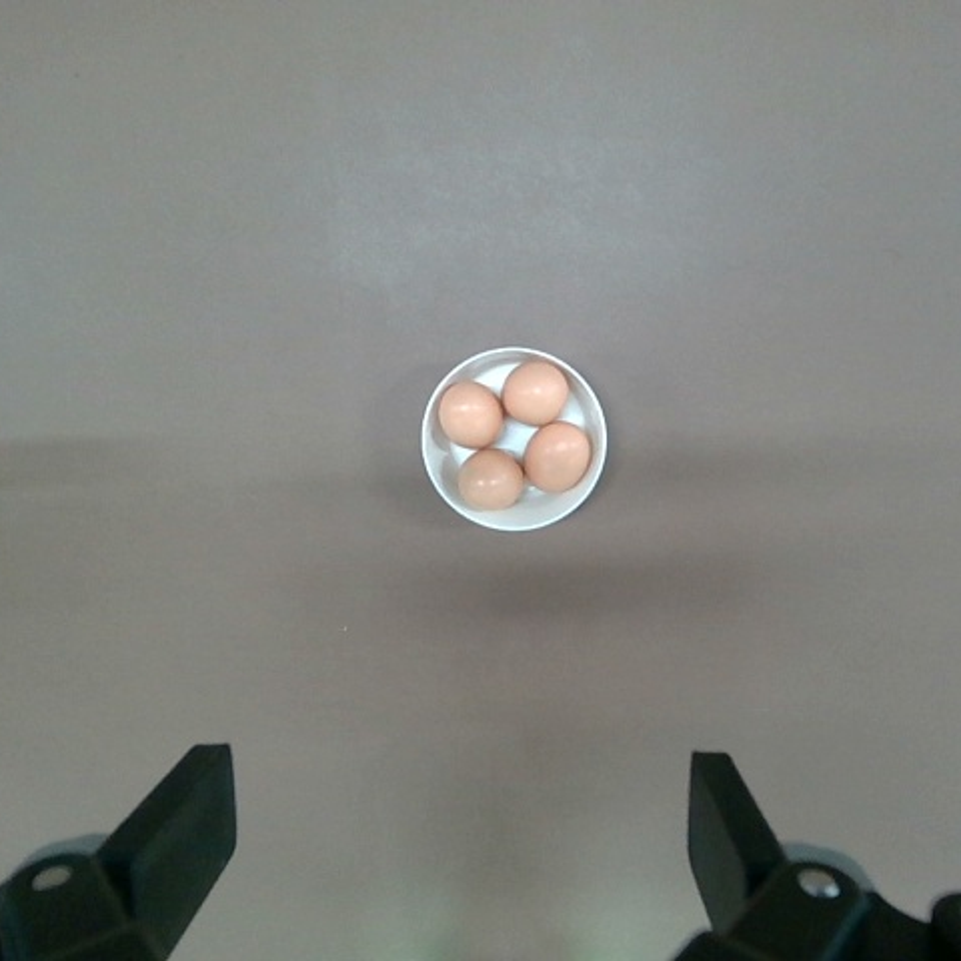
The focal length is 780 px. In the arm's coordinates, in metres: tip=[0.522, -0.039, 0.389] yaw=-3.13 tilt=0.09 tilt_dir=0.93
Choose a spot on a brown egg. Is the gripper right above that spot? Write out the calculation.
Brown egg: at (557, 459)
Going straight down, the gripper lands at: (527, 474)
Error right in the image ≈ 0.019 m
Error up in the image ≈ 0.012 m
Image right, in the arm's axes = (cos(yaw), sin(yaw)) = (cos(-3.13), sin(-3.13)) = (-1.000, -0.012)
Image up, in the arm's axes = (-sin(yaw), cos(yaw)) = (0.012, -1.000)
Move = error right × image right + error up × image up = 0.019 × (-1.000, -0.012) + 0.012 × (0.012, -1.000) = (-0.019, -0.012) m
New position = tip + move = (0.522, -0.039) + (-0.019, -0.012) = (0.503, -0.051) m
Length of the move = √((-0.019)² + (-0.012)²) = 0.022 m
Lined up (within 0.02 m)? 0.022 ≥ 0.02, so no
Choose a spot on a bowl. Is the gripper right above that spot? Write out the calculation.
Bowl: at (539, 509)
Going straight down, the gripper lands at: (527, 474)
Error right in the image ≈ 0.008 m
Error up in the image ≈ -0.024 m
Image right, in the arm's axes = (cos(yaw), sin(yaw)) = (cos(-3.13), sin(-3.13)) = (-1.000, -0.012)
Image up, in the arm's axes = (-sin(yaw), cos(yaw)) = (0.012, -1.000)
Move = error right × image right + error up × image up = 0.008 × (-1.000, -0.012) + (-0.024) × (0.012, -1.000) = (-0.008, 0.024) m
New position = tip + move = (0.522, -0.039) + (-0.008, 0.024) = (0.514, -0.015) m
Length of the move = √((-0.008)² + 0.024²) = 0.025 m
Lined up (within 0.02 m)? 0.025 ≥ 0.02, so no
